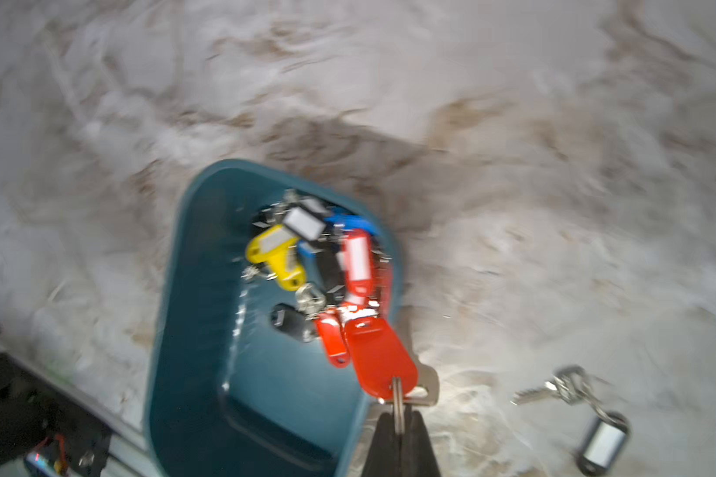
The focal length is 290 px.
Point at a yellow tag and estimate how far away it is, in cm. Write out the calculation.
Location: (269, 248)
Edges: (270, 270), (297, 237)
Span in the image = sqrt((297 - 270)^2 + (270 - 237)^2) = 43 px
Physical span: about 3.6 cm
Depth = focal length * physical span / span in the image = 290 * 3.6 / 43 = 24.3 cm
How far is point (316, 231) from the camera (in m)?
0.228
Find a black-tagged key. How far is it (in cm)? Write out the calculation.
Location: (607, 437)
Edges: (585, 474), (620, 414)
Span in the image = sqrt((620 - 585)^2 + (474 - 414)^2) = 69 px
Physical span: about 5.0 cm
Depth = focal length * physical span / span in the image = 290 * 5.0 / 69 = 21.0 cm
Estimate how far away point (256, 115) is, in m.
0.253
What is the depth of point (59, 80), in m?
0.303
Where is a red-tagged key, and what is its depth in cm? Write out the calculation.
Location: (327, 322)
Edges: (323, 312), (344, 367)
Span in the image = sqrt((344 - 323)^2 + (367 - 312)^2) = 59 px
Physical span: about 5.0 cm
Depth = focal length * physical span / span in the image = 290 * 5.0 / 59 = 24.6 cm
